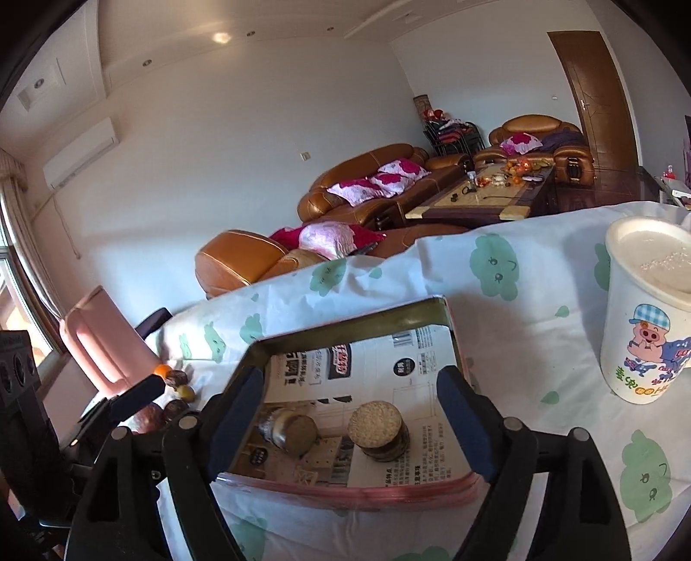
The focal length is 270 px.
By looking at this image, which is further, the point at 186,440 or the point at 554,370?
the point at 554,370

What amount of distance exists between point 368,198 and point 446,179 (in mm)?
1054

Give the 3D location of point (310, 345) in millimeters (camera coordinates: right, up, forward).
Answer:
(-38, -48, 262)

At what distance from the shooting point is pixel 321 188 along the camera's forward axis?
2.55m

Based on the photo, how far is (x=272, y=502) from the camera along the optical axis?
0.489 ft

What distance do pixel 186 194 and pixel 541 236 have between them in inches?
101.35

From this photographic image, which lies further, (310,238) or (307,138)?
(307,138)

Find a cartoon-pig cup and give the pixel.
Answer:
(644, 319)

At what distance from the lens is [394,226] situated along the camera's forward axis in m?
2.20

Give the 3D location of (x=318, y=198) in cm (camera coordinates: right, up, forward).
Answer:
(-29.7, 97.7, 247.4)

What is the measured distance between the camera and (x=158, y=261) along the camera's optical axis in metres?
1.91

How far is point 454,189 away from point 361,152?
1.79 m

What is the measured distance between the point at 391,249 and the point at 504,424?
1386 millimetres

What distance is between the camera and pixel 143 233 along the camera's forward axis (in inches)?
69.94

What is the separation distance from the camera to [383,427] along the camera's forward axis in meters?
0.15

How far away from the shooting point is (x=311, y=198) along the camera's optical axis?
250.5 centimetres

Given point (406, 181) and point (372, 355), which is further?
point (406, 181)

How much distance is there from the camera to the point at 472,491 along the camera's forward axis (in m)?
0.10
